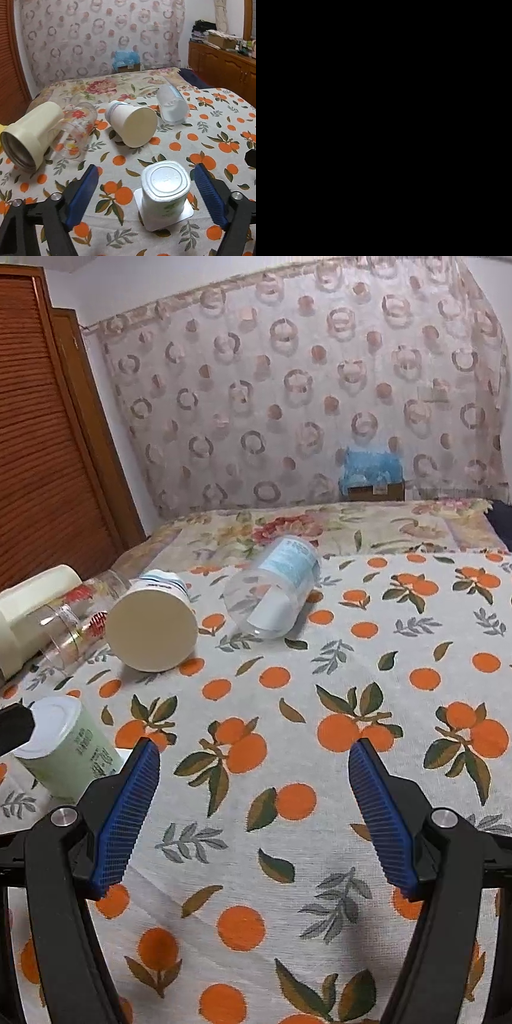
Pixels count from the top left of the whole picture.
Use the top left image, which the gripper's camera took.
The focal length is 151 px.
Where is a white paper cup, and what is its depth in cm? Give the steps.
Pixel: (132, 124)
Edges: (126, 145), (133, 105)
Apparent size = √((133 - 126)² + (145 - 105)²) = 41 px
Actual size ≈ 6.3 cm
Distance = focal length × actual size / apparent size = 151 × 6.3 / 41 = 23.2 cm
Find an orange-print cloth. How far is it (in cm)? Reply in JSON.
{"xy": [221, 116], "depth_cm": 32.5}
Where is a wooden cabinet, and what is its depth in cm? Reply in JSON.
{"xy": [245, 77], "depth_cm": 121.4}
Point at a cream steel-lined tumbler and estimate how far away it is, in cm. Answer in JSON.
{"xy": [30, 131], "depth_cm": 18.6}
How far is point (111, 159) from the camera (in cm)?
23.7
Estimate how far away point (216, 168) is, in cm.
21.3
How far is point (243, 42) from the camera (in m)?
1.38
